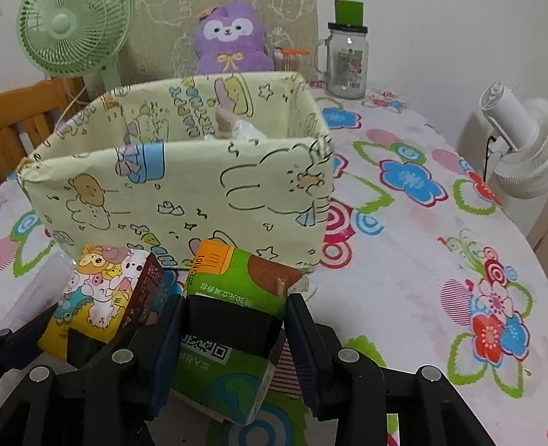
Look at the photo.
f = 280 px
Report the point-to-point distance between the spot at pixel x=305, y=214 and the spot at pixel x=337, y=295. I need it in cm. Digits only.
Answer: 6
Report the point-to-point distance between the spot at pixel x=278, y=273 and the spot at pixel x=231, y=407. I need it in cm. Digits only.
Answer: 6
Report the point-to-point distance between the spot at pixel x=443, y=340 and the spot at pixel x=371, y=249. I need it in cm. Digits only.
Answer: 9
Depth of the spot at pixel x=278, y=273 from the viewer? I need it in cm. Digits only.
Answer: 12
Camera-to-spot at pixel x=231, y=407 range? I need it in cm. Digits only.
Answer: 9
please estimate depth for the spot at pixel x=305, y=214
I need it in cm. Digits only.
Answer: 15
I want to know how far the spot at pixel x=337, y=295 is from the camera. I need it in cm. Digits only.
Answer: 18
